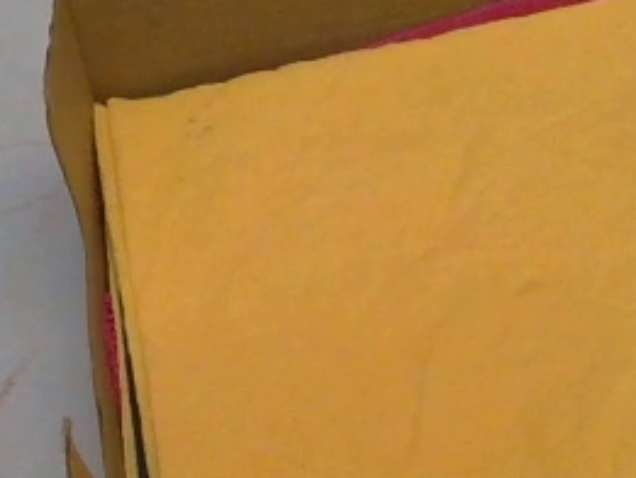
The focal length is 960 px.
1. what is distance of the surface at 620,174 to the camera
23.0 cm
2. Estimate depth: the surface at 123,49.
26.0 cm
3. From where this photo was taken, how far away is the surface at 191,406?
18.6 cm
